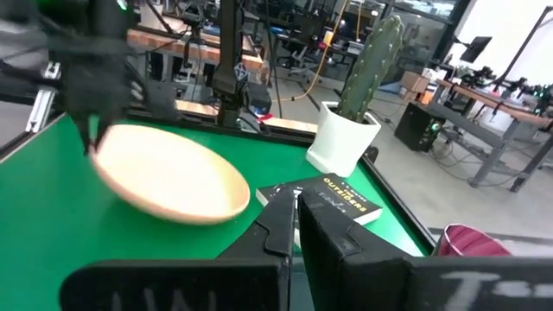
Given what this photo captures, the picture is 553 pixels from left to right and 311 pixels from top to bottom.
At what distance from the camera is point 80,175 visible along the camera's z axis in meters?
0.445

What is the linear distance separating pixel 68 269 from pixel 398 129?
146.49 inches

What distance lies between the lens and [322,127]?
62.6 cm

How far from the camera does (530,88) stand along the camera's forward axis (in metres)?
2.930

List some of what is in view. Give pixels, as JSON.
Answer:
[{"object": "plate", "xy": [168, 183]}]

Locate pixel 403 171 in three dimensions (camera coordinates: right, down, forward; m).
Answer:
(1.229, 0.162, 2.709)

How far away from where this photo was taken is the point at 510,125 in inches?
104.25

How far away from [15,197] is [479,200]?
311.5cm

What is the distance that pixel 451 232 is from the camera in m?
0.369

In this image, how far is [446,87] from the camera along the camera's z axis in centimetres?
335.2

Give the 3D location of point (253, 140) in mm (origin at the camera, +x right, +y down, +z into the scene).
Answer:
(-54, -36, 701)

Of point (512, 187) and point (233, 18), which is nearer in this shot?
point (233, 18)

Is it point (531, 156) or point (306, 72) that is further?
point (306, 72)

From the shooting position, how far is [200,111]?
0.734 m

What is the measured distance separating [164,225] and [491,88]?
4044mm

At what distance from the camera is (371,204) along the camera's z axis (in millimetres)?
538

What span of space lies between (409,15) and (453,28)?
0.748 metres

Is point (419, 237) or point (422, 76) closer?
point (419, 237)
